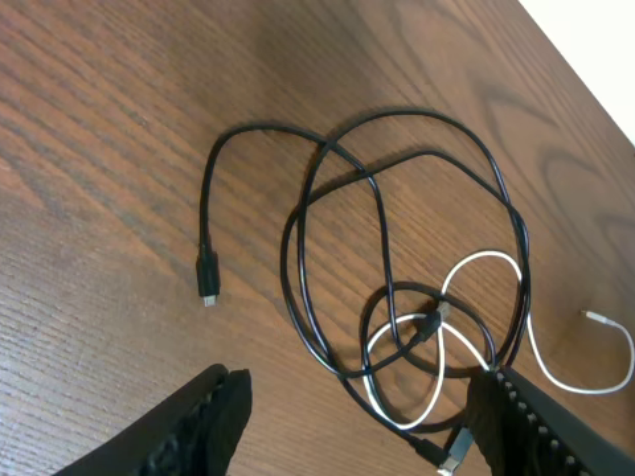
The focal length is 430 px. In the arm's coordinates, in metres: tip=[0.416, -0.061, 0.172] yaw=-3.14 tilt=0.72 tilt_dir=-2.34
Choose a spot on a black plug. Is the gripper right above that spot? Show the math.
Black plug: pixel (207, 258)
Going straight down, the gripper lands at: (196, 304)
Error right in the image: about 0.004 m
Error up in the image: about 0.026 m
Image right, in the arm's axes = (cos(yaw), sin(yaw)) = (cos(-3.14), sin(-3.14)) = (-1.000, -0.002)
Image up, in the arm's axes = (-sin(yaw), cos(yaw)) = (0.002, -1.000)
Move = error right * image right + error up * image up = 0.004 * (-1.000, -0.002) + 0.026 * (0.002, -1.000) = (-0.004, -0.026) m
Goal = tip + move = (0.416, -0.061) + (-0.004, -0.026) = (0.412, -0.087) m
Length of the move = sqrt((-0.004)^2 + (-0.026)^2) = 0.026 m
Lined up (within 0.02 m)? 0.026 >= 0.02, so no
